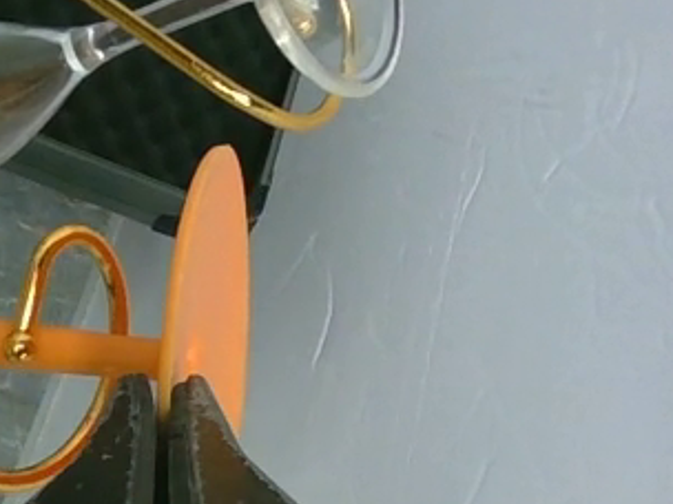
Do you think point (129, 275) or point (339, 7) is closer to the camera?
point (339, 7)
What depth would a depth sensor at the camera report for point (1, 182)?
0.567 m
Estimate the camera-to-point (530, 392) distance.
0.488 m
